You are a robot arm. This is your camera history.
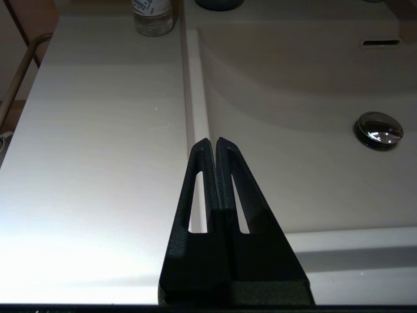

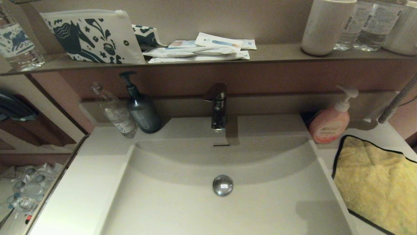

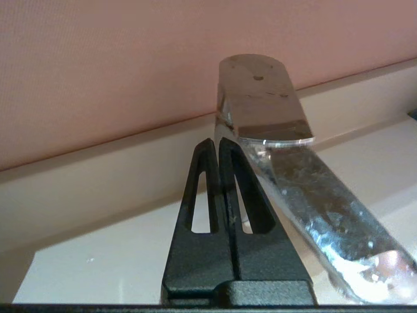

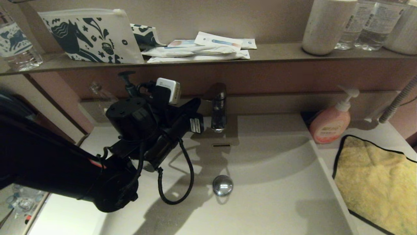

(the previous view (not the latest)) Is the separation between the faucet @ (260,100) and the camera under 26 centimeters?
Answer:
yes
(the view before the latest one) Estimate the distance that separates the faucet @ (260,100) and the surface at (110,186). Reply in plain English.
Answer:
The straight-line distance between the faucet @ (260,100) and the surface at (110,186) is 17.3 centimeters.
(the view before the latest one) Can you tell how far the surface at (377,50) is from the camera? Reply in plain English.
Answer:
The distance from the camera to the surface at (377,50) is 32.0 centimeters.
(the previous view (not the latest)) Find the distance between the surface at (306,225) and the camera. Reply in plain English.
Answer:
The surface at (306,225) is at a depth of 13.9 centimeters.
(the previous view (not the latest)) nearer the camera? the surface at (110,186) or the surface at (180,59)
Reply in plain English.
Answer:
Of the surface at (110,186) and the surface at (180,59), the shallower in depth is the surface at (180,59).
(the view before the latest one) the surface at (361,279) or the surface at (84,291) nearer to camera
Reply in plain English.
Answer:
Weighing the surface at (361,279) against the surface at (84,291) for camera distance, the nearer is the surface at (361,279).
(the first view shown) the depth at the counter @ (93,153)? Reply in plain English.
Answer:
The counter @ (93,153) lies at roughly 32.7 centimeters from the camera.
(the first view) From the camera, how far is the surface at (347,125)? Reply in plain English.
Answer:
The distance between the lens and the surface at (347,125) is 46.9 centimeters.
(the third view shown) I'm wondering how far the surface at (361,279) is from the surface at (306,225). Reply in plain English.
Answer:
Measured in 3D, the distance from the surface at (306,225) to the surface at (361,279) is 3.0 centimeters.
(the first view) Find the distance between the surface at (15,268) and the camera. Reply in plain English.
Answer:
The surface at (15,268) appears at a camera distance of 24.3 centimeters.
